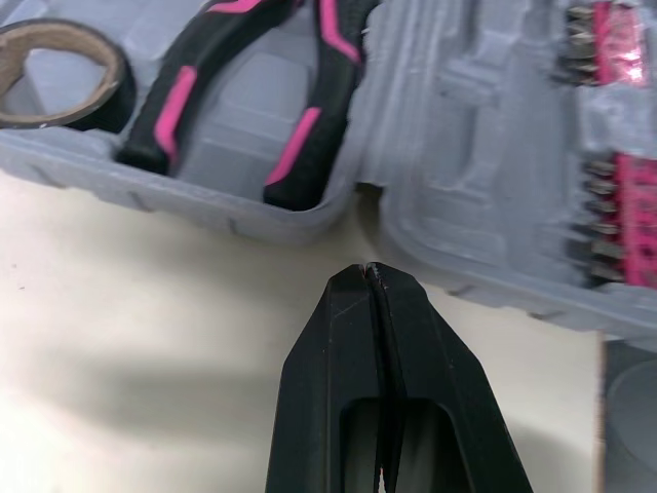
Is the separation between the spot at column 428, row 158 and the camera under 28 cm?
yep
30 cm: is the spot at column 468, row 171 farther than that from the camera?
nope
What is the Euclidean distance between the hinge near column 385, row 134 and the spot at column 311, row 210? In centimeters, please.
3.1 cm
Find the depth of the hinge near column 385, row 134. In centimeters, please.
11.0 cm
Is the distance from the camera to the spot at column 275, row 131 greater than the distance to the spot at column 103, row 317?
yep
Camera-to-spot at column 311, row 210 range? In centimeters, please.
10.1 cm
